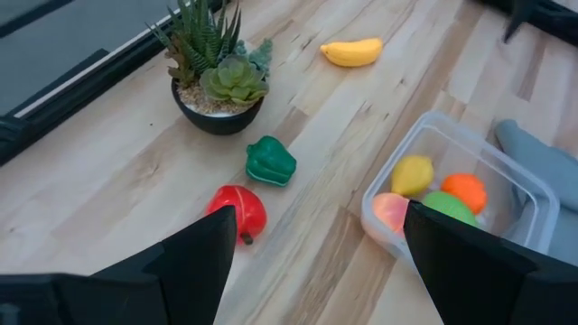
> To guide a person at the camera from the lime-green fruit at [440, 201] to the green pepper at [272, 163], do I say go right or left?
Left.
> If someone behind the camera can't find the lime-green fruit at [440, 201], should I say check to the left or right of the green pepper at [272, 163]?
Right.
